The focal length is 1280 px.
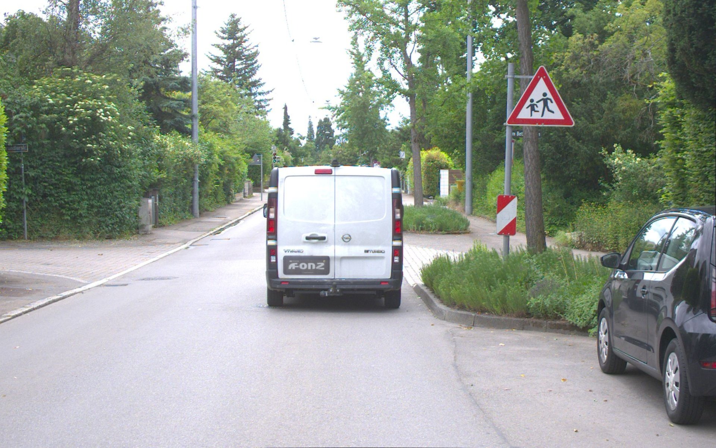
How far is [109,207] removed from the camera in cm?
3592

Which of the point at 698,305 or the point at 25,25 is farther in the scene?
the point at 25,25

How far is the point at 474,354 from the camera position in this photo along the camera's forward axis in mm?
12548

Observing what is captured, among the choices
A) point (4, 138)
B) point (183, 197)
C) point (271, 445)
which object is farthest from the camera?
point (183, 197)

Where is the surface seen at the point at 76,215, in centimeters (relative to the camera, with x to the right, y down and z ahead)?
(-763, -11, 3487)

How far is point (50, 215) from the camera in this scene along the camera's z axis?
3436cm

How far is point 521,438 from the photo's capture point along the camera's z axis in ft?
26.9

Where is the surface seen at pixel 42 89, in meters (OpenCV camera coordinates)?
(-8.87, -3.65, 36.23)

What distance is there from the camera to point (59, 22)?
35.9m

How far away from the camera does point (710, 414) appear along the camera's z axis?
8325 millimetres

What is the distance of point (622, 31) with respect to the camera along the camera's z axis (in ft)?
133

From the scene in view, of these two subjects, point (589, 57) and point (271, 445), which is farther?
point (589, 57)

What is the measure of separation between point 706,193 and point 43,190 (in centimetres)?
1943

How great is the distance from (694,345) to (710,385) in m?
0.29

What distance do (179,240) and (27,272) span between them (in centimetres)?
1245

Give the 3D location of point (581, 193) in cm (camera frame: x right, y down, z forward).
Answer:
(721, -81, 4082)

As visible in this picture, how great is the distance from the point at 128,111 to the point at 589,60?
1410 cm

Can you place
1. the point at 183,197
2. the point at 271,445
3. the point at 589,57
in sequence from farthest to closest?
the point at 183,197
the point at 589,57
the point at 271,445

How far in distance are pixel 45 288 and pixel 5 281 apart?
1.59 m

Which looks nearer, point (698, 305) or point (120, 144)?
point (698, 305)

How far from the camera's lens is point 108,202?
35776mm

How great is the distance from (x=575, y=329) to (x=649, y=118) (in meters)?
24.9

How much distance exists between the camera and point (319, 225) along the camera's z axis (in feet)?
53.7
